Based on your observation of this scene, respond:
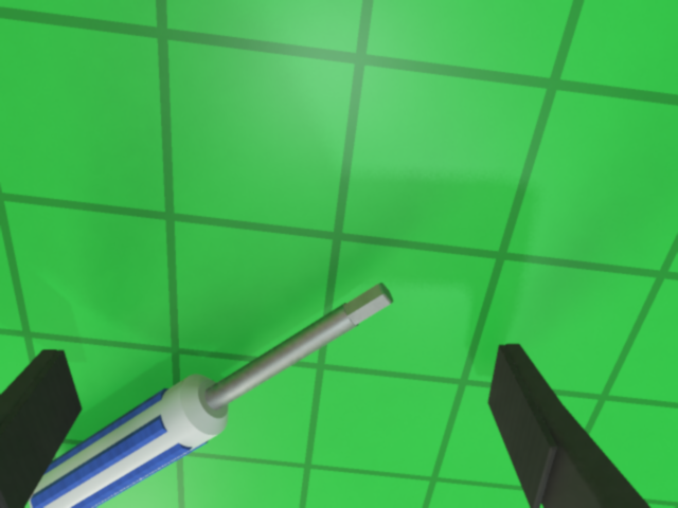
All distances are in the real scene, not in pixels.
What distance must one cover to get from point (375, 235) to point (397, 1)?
48mm

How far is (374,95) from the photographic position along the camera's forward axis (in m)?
0.101

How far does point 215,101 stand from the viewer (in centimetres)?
10.2

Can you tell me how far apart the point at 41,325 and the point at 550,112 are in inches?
5.22

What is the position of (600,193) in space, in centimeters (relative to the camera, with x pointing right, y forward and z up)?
(5.7, 10.9, 1.3)

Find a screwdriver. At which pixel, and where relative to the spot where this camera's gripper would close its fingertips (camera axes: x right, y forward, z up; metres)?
(181, 417), offset (-0.025, -0.001, -0.010)

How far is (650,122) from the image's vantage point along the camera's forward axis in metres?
0.102

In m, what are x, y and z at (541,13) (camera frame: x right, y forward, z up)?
(0.038, 0.093, 0.045)

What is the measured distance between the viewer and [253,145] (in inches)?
4.18

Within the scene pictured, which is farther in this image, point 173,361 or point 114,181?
point 173,361

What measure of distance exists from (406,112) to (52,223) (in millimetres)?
85

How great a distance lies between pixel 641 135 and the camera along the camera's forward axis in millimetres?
103

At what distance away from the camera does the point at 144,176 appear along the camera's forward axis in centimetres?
11.0

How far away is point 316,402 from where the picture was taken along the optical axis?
13.9 cm

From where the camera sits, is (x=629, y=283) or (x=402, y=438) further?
(x=402, y=438)

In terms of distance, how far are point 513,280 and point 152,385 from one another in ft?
0.329

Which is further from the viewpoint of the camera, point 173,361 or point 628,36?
point 173,361

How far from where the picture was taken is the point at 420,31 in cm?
9.5
